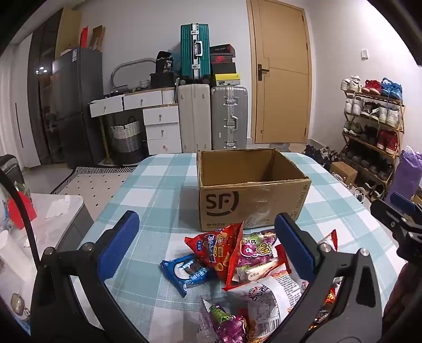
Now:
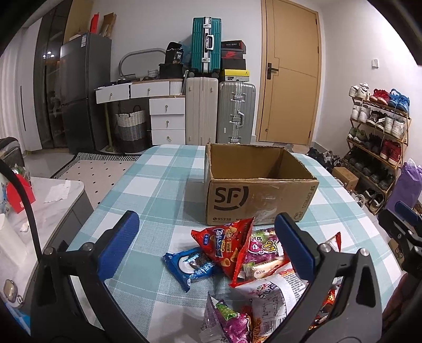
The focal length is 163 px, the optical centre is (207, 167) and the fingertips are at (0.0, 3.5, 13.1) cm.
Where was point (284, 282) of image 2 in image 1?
[276, 284]
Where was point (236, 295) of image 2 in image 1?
[231, 298]
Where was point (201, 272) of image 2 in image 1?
[196, 277]
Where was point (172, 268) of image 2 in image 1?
[168, 275]
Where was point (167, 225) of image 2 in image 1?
[164, 234]
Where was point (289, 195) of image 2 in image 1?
[281, 196]
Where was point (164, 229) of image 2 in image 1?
[161, 237]
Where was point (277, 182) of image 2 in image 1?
[267, 185]
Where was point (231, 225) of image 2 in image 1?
[222, 230]
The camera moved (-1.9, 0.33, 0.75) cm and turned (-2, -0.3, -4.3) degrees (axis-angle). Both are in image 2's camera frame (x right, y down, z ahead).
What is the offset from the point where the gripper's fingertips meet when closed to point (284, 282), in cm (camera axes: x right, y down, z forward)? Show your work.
In image 1: (276, 284)
Lens distortion: too large to triangulate
Depth ~ 14.0 cm
Right of the camera ~ 9.3 cm
Down from the camera ~ 13.7 cm
Offset = (right, down, depth) - fingertips = (9.3, 13.7, 14.0) - (0.0, 3.5, 13.1) = (9.3, 10.2, 0.9) cm
Between the fingers? no
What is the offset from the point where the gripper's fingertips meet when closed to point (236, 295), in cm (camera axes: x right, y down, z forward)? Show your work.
In image 1: (231, 298)
Lens distortion: too large to triangulate
Depth ~ 18.6 cm
Right of the camera ~ 4.5 cm
Down from the camera ~ 19.4 cm
Offset = (right, down, depth) - fingertips = (4.5, 19.4, 18.6) - (0.0, 3.5, 13.1) = (4.5, 15.9, 5.5) cm
Between the fingers? no
